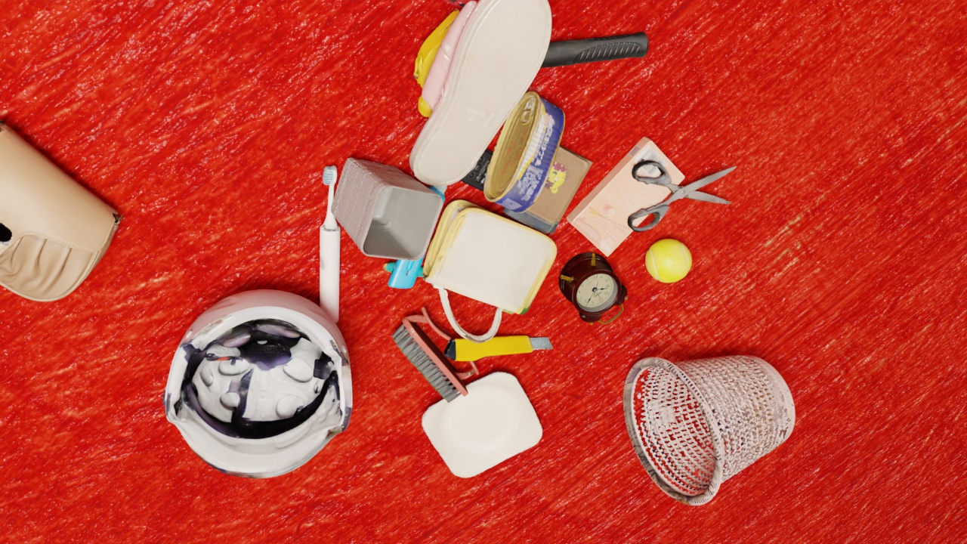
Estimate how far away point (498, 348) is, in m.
1.011
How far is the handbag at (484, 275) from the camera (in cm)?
94.7
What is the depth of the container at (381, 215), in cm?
85.3
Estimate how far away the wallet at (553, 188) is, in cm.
94.0
